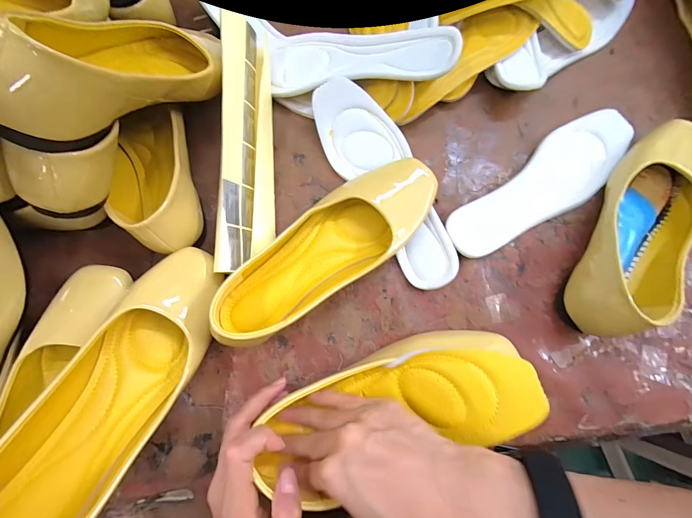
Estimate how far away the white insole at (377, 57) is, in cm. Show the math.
Edge pixels: (271, 67), (462, 48)
Actual size ~ 20.3 cm
Size in pixels = sqrt((462 - 271)**2 + (67 - 48)**2) = 192 px
Focal length ~ 310 px
Depth = focal length * actual size / size in pixels = 310 * 20.3 / 192 = 32.8 cm
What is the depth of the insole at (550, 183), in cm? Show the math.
Edge pixels: (459, 254), (626, 118)
Actual size ~ 22.6 cm
Size in pixels = sqrt((626 - 459)**2 + (254 - 118)**2) = 215 px
Depth = focal length * actual size / size in pixels = 310 * 22.6 / 215 = 32.6 cm
